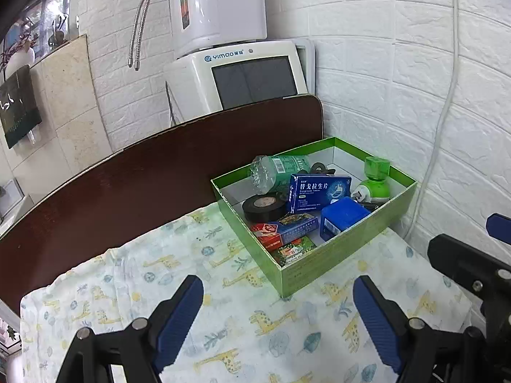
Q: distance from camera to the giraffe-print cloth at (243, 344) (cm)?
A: 22.2 cm
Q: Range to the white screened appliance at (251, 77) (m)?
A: 0.329 m
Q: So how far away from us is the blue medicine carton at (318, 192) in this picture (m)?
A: 0.325 m
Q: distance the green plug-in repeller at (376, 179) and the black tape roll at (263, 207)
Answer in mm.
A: 192 mm
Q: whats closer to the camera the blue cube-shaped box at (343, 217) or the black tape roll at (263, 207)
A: the blue cube-shaped box
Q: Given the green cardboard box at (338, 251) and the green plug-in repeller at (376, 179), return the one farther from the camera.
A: the green plug-in repeller
